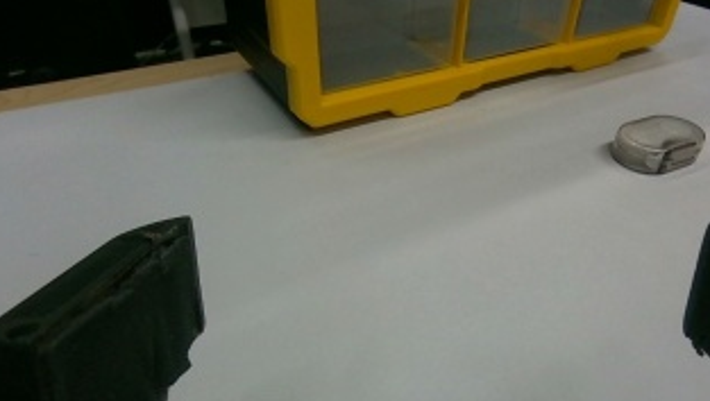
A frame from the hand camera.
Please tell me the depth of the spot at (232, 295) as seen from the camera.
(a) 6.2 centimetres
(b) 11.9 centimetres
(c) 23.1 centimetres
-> c
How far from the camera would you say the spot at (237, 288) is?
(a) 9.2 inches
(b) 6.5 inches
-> a
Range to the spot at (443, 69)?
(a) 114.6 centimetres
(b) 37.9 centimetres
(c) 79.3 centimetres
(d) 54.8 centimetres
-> b
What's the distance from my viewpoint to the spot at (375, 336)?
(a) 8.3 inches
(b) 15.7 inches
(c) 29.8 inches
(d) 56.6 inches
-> a
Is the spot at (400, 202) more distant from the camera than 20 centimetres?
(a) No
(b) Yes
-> b
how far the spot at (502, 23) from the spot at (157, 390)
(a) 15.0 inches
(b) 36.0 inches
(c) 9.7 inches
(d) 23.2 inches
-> a
